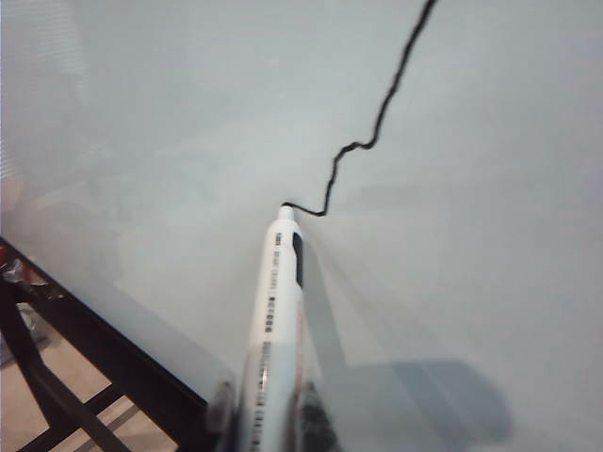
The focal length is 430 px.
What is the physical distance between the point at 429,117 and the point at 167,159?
16.1 cm

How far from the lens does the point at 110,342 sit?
44.5 cm

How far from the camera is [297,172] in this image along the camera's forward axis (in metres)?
0.18

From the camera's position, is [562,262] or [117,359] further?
[117,359]

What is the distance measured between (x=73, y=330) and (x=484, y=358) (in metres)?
0.44

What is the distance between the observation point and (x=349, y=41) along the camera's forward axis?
14.0 cm

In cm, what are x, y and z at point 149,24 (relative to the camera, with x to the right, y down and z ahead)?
(-7.4, -9.5, 20.4)

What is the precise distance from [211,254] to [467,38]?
18.6cm

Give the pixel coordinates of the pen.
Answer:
(274, 321)

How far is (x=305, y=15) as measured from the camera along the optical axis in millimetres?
147

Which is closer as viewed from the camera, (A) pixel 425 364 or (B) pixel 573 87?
(B) pixel 573 87

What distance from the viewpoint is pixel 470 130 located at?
0.414ft

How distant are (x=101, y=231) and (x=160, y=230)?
101mm

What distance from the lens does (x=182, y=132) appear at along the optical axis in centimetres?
22.2

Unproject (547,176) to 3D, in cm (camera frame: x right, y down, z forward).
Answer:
(6.6, -1.3, 11.8)

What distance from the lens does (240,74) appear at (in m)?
0.18

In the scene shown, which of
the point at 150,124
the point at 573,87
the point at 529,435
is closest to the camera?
the point at 573,87

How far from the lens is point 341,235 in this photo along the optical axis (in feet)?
0.58
